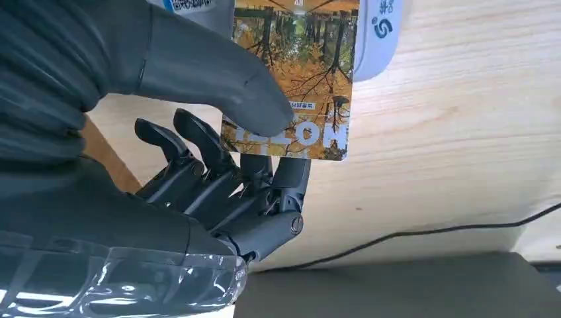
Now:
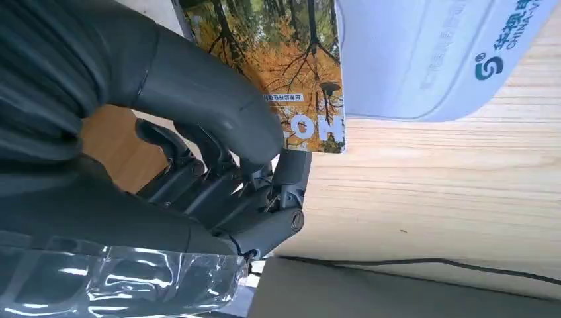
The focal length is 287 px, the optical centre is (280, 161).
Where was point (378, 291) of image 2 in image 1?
[350, 281]
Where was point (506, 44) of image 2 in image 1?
[387, 9]
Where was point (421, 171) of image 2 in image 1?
[359, 140]
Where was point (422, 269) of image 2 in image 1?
[383, 250]
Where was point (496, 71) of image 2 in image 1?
[388, 30]
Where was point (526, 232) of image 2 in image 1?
[450, 184]
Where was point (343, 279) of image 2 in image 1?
[316, 279]
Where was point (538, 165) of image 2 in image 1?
[439, 117]
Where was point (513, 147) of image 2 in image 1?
[419, 104]
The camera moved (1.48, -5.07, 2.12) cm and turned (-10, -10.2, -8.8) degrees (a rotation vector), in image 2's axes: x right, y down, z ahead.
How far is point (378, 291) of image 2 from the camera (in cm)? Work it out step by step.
Same point in image 1: (350, 281)
Lens distortion: small
Without the rotation = (350, 281) rotated by (10, 10.2, 8.8) degrees = (385, 243)
Shift in y = 243 − 291 = -48 px
Pixels from centre = 243 − 161 = 82 px
Depth = (focal length × move down − pixels from centre × move ahead) ÷ shift = (287 × (-5.07) − 82 × 2.12) ÷ (-48) = (-1455.09 − 173.84) ÷ (-48) = -1628.93 ÷ (-48) = 33.9 cm
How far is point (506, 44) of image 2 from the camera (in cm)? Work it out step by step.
Same point in image 1: (387, 9)
Lens distortion: small
Without the rotation = (387, 9) rotated by (10, 10.2, 8.8) degrees = (501, -56)
Shift in y = -56 − 44 = -100 px
Pixels from centre = -56 − 161 = -217 px
Depth = (focal length × move down − pixels from centre × move ahead) ÷ shift = (287 × (-5.07) − (-217) × 2.12) ÷ (-100) = (-1455.09 − (-460.04)) ÷ (-100) = -995.05 ÷ (-100) = 10.0 cm
